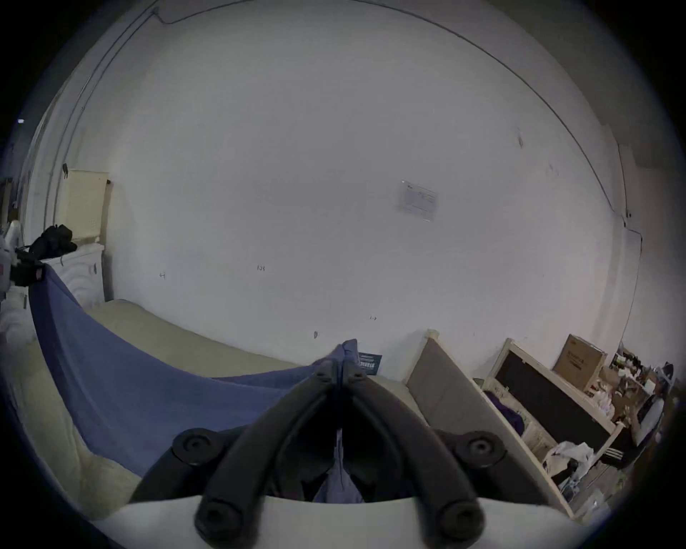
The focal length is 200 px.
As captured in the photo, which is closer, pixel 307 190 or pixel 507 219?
pixel 307 190

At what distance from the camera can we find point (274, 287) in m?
0.952

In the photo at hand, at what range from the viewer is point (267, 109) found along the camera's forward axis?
74.7 centimetres

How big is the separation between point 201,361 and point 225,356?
0.136 metres

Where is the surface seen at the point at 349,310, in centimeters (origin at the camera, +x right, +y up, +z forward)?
(3.1, -17.6, 101.1)

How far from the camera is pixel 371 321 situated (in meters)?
1.036

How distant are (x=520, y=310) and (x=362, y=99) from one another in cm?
172.7

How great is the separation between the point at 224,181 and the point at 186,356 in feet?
2.843

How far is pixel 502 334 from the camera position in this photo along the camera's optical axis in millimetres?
1163

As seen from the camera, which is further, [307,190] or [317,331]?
[317,331]

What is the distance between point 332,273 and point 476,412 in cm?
84.5

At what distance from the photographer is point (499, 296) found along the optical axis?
1.089 metres

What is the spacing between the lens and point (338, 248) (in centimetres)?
94.3

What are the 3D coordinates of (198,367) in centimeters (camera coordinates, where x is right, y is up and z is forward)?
(-65.3, -41.7, 70.4)

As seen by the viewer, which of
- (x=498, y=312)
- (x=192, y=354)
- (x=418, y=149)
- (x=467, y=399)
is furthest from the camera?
(x=498, y=312)

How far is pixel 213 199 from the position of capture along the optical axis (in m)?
0.827

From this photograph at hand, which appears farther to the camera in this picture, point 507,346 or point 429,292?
point 507,346

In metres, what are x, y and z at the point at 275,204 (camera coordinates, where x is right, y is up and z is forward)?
(-0.312, 0.326, 0.869)

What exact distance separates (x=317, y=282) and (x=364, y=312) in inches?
11.32

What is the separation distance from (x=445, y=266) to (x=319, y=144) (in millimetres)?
888

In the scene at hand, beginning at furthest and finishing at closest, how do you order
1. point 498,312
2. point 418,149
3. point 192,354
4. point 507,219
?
point 498,312 → point 507,219 → point 418,149 → point 192,354

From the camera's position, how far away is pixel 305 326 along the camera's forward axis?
39.66 inches

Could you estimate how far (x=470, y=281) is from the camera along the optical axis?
1.043 meters
